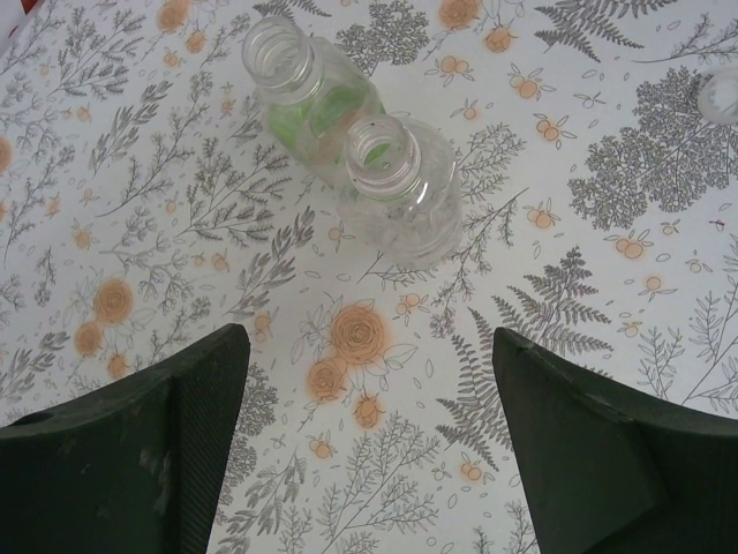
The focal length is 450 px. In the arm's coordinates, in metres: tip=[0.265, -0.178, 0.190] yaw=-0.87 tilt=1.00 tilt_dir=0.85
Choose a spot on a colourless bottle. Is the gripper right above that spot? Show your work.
Colourless bottle: at (403, 189)
Going straight down, the gripper lands at: (430, 333)
Error right in the image ≈ 0.006 m (measured in the arm's xy plane; from this camera angle, the point appears left of the landing spot)
Error up in the image ≈ 0.060 m
Image right, in the arm's axes = (cos(yaw), sin(yaw)) = (cos(-0.87), sin(-0.87)) = (0.645, -0.764)
Image up, in the arm's axes = (-sin(yaw), cos(yaw)) = (0.764, 0.645)
Move = error right × image right + error up × image up = 0.006 × (0.645, -0.764) + 0.060 × (0.764, 0.645) = (0.050, 0.034) m
Goal = tip + move = (0.265, -0.178) + (0.050, 0.034) = (0.315, -0.144) m
Length of the move = √(0.050² + 0.034²) = 0.060 m
Lined up (within 0.02 m)? 0.060 ≥ 0.02, so no
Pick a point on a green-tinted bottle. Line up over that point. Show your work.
Green-tinted bottle: at (292, 88)
Going straight down, the gripper lands at: (430, 333)
Error right in the image ≈ -0.042 m
Error up in the image ≈ 0.109 m
Image right, in the arm's axes = (cos(yaw), sin(yaw)) = (cos(-0.87), sin(-0.87)) = (0.645, -0.764)
Image up, in the arm's axes = (-sin(yaw), cos(yaw)) = (0.764, 0.645)
Move = error right × image right + error up × image up = -0.042 × (0.645, -0.764) + 0.109 × (0.764, 0.645) = (0.056, 0.102) m
Goal = tip + move = (0.265, -0.178) + (0.056, 0.102) = (0.321, -0.076) m
Length of the move = √(0.056² + 0.102²) = 0.116 m
Lined up to begin with (within 0.02 m)? 0.116 ≥ 0.02, so no
